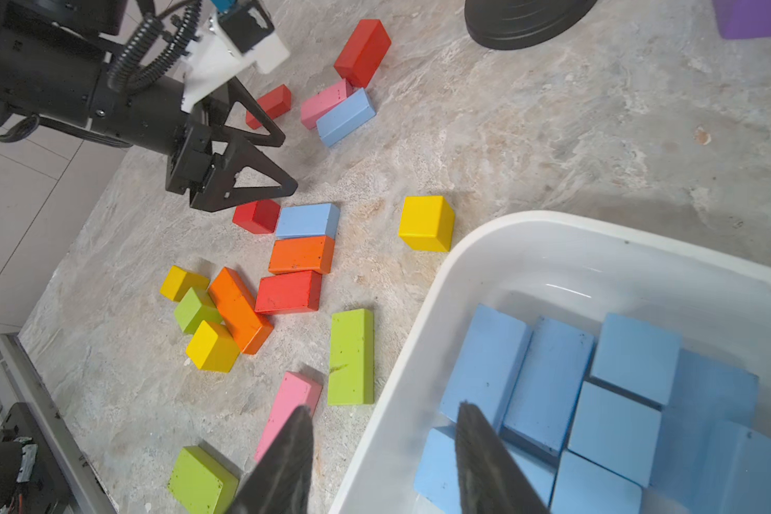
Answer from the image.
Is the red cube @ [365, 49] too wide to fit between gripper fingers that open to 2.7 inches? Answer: No.
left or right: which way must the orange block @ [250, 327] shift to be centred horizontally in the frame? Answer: Right.
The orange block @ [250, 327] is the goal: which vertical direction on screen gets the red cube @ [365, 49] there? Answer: Down.
